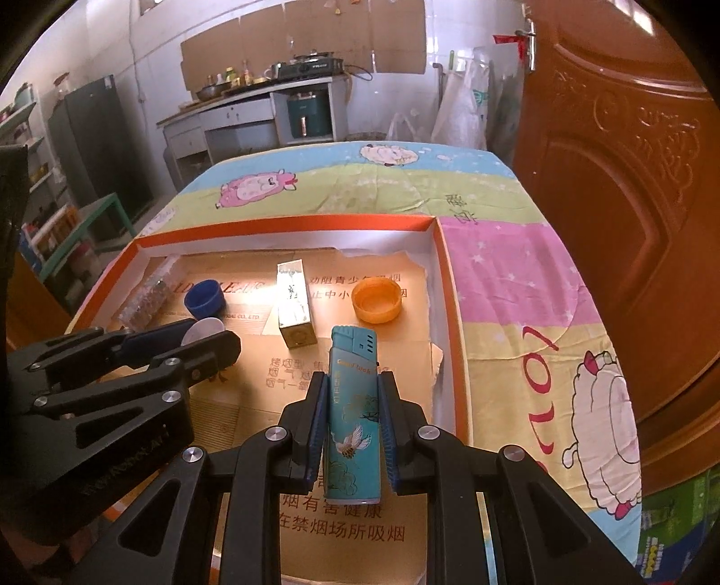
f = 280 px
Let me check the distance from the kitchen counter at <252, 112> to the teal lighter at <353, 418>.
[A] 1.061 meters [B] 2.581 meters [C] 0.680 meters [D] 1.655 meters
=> [D] 1.655 meters
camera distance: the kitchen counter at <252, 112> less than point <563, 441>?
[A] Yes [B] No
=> [B] No
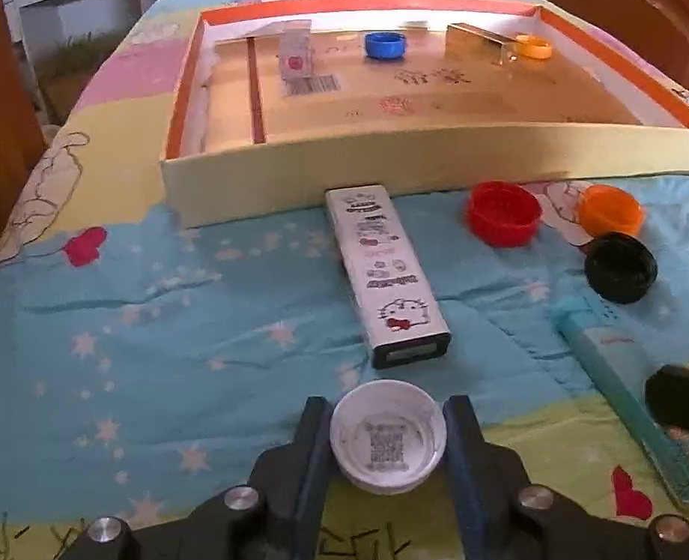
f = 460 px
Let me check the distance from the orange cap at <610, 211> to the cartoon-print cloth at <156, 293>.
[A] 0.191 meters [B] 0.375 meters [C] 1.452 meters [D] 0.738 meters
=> [A] 0.191 meters
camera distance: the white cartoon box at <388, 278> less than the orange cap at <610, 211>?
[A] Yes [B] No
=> [A] Yes
